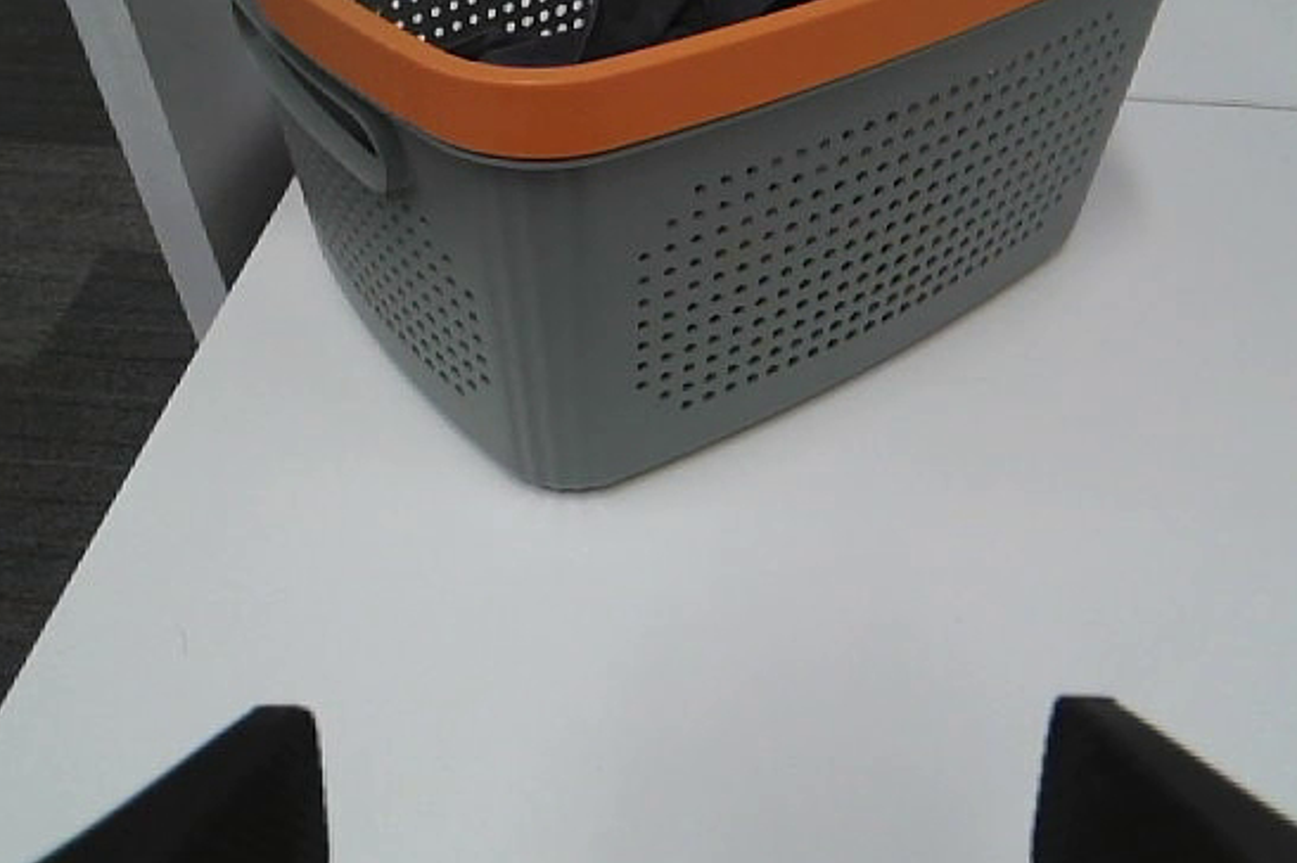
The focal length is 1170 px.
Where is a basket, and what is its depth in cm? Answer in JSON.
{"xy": [871, 271], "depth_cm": 46.9}
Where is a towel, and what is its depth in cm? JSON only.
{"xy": [686, 5], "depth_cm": 56.2}
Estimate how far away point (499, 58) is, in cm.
57.1
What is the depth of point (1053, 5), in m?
0.43
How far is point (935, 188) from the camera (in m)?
0.46
